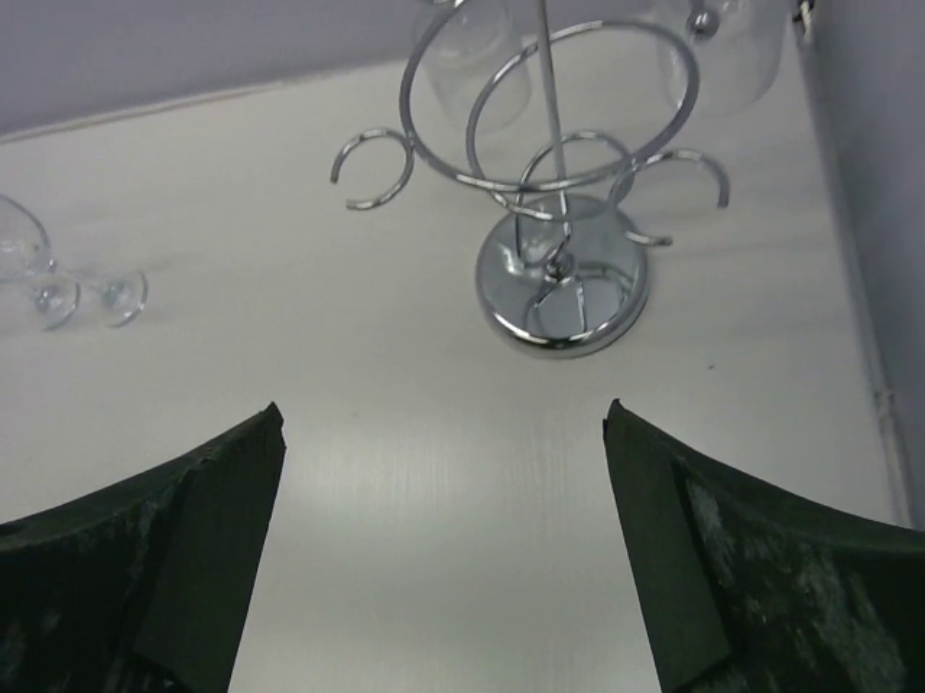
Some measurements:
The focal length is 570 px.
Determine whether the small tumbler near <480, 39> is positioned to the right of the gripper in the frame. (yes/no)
Yes
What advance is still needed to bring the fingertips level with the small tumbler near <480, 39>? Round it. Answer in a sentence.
The small tumbler near <480, 39> lies ahead of the gripper tips, along the gripper axis, by 12 in.
